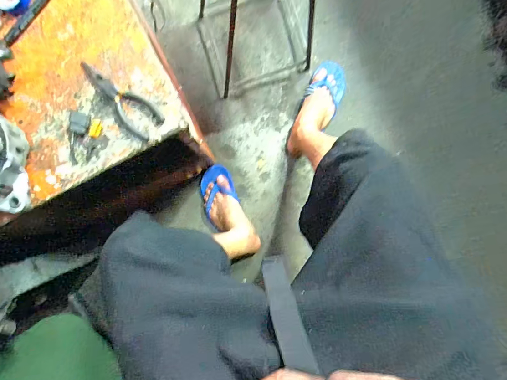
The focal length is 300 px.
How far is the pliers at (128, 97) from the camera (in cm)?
45.7
